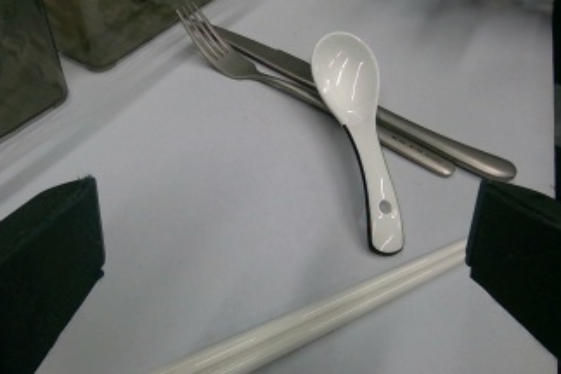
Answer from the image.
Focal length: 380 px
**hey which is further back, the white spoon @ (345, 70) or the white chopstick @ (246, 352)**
the white spoon

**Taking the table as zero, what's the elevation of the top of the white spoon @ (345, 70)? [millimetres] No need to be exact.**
roughly 31 mm

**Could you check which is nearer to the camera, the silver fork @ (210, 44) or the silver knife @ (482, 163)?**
the silver knife

